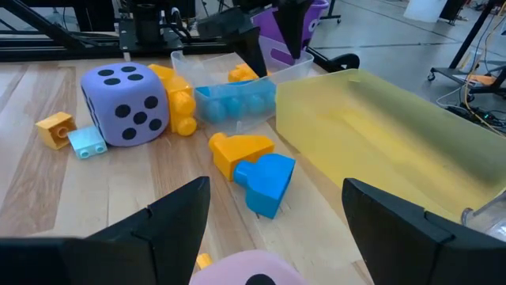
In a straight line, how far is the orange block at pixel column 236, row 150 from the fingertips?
Approximately 18.4 cm.
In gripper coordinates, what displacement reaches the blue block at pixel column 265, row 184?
The fingertips will meet the blue block at pixel column 265, row 184 after a gripper-frame move of 0.1 cm right, 7.2 cm down and 13.0 cm forward.
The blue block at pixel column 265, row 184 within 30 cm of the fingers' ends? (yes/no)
yes
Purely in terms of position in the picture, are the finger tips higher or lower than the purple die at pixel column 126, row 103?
The finger tips are lower in the picture.
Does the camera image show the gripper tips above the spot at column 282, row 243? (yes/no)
Yes.
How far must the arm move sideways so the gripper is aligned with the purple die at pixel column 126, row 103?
15.1 cm left, more or less.
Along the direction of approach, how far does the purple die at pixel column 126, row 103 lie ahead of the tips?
18.6 cm ahead.
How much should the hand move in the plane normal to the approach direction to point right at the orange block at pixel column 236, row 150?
Move the gripper 3.0 cm left and 5.4 cm down.
